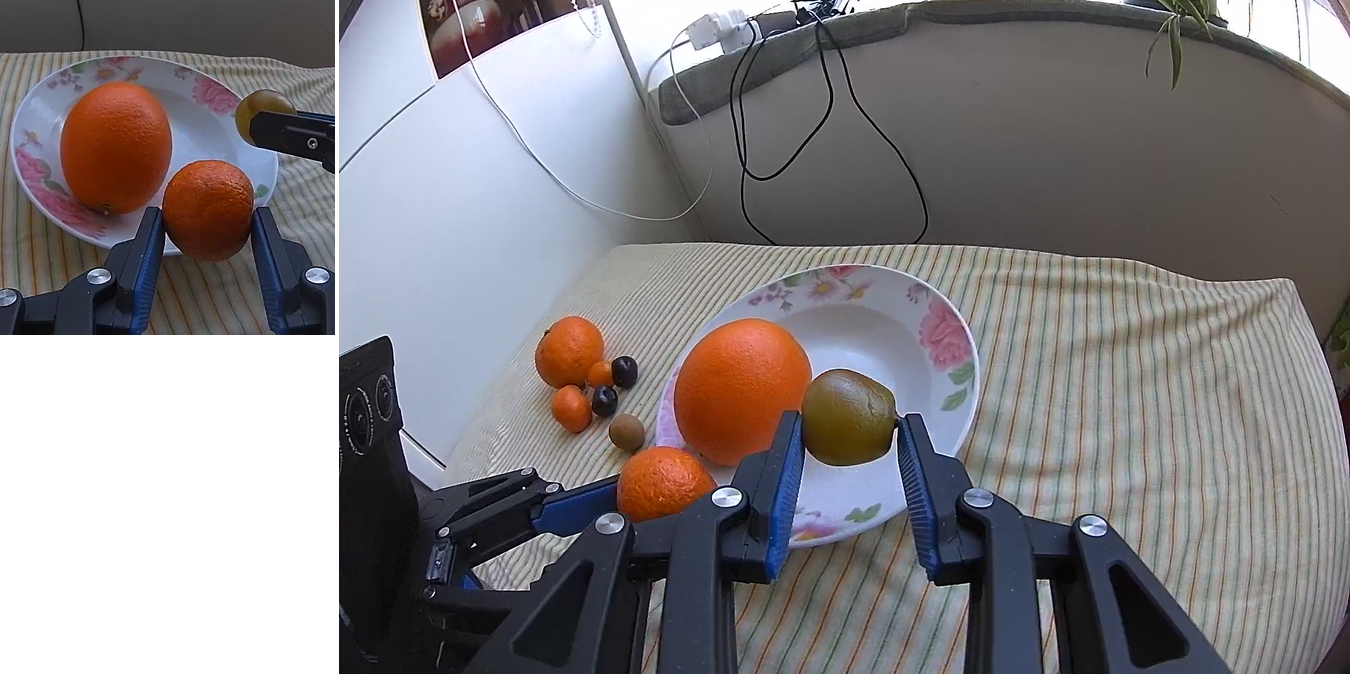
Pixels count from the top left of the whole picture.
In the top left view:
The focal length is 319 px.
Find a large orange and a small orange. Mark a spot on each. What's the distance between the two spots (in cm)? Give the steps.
Large orange: pixel (115, 148), depth ≈ 14.9 cm
Small orange: pixel (208, 217), depth ≈ 10.6 cm
Offset in the image plane ≈ 5.0 cm
Depth offset = 14.9 - 10.6 = 4.3 cm
Distance = sqrt(offset in the image plane^2 + depth offset^2) = sqrt(5.0^2 + 4.3^2) = 6.6 cm
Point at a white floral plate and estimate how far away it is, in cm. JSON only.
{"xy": [214, 148], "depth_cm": 24.0}
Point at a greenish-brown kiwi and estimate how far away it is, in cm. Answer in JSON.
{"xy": [260, 106], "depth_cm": 16.3}
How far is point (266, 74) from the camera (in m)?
0.368
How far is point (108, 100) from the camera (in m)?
0.158
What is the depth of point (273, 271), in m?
0.083
